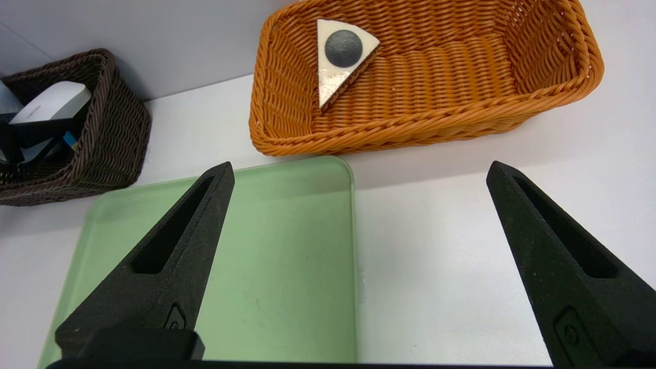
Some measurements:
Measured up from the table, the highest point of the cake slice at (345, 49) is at 8.4 centimeters.
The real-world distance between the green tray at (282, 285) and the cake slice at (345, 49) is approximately 25.6 centimeters.
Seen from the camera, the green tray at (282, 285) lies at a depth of 34.1 centimeters.
